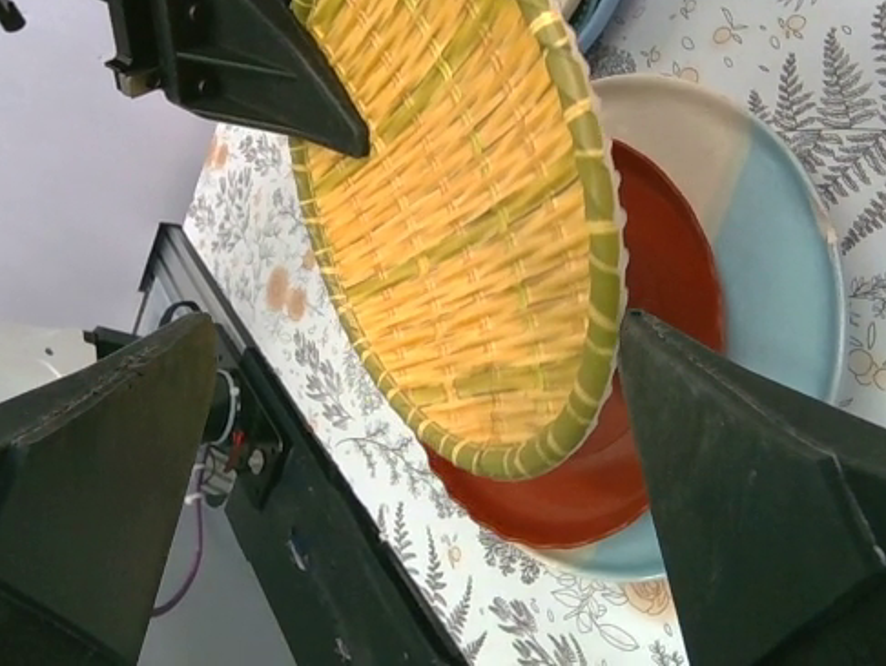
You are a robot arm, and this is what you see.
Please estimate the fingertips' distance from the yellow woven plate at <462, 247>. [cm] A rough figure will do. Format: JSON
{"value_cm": 7}

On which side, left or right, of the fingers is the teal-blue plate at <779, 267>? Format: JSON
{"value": "right"}

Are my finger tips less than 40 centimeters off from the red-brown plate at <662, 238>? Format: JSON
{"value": true}

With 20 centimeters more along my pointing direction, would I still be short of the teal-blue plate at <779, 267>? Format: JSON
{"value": false}

